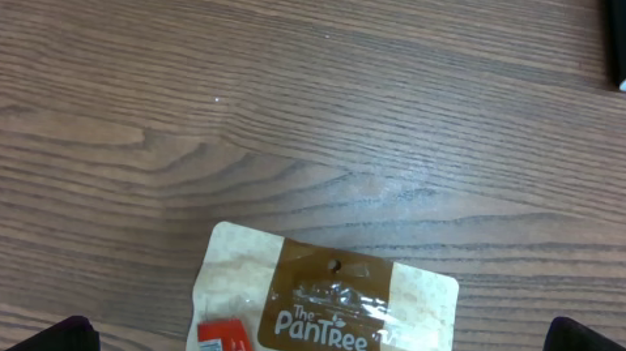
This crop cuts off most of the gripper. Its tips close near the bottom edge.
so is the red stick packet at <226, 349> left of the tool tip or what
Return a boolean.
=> True
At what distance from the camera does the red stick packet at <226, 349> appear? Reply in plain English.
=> It's roughly 23.4cm from the lens.
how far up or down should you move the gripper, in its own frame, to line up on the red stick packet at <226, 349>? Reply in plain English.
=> Jog 10.9cm down.
